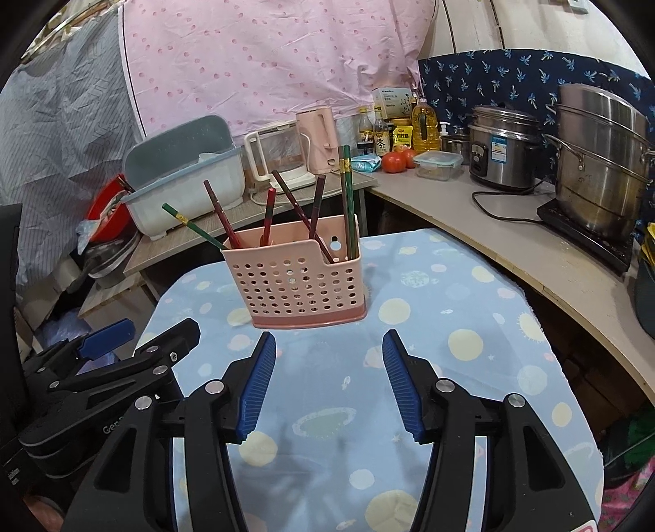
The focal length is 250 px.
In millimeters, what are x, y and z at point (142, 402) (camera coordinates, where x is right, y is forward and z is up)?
(-64, 61, -43)

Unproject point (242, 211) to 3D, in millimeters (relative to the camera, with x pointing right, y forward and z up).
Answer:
(-257, 702, 188)

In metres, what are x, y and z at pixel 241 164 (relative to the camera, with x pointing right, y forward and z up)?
(-0.273, 0.701, 0.344)

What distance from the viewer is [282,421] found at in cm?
26.5

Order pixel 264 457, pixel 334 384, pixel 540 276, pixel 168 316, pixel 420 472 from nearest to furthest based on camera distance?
pixel 420 472 → pixel 264 457 → pixel 334 384 → pixel 540 276 → pixel 168 316

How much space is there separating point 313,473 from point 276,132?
0.827 m

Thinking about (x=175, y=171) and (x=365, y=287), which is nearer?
(x=365, y=287)

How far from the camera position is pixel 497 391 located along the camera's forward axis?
0.239 meters

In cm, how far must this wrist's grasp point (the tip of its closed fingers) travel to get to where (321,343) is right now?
23.6

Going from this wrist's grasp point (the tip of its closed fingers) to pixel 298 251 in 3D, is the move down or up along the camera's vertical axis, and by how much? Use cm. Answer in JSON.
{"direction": "up", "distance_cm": 6.6}

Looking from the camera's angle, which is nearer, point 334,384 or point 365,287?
point 334,384

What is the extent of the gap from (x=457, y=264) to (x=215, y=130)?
0.835m

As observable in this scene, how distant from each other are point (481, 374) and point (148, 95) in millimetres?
1208

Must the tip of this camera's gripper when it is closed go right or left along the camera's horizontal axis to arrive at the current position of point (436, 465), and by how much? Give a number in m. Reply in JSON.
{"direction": "right", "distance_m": 0.026}

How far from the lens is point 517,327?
0.304 m

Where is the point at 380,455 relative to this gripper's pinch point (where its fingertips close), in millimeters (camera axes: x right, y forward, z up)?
(53, 86, -153)

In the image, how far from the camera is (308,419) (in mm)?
264

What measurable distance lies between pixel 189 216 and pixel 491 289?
0.805 m

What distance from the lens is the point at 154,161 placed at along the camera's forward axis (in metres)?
0.698

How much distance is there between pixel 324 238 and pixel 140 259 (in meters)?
0.584

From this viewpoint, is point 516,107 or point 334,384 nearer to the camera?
point 334,384

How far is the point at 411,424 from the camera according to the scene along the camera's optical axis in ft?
0.233

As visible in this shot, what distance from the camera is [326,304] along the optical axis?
366 mm

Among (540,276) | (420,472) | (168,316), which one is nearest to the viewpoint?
(420,472)

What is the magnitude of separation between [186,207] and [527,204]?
1005mm

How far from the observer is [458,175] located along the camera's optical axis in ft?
2.540

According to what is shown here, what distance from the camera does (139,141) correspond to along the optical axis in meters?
0.658
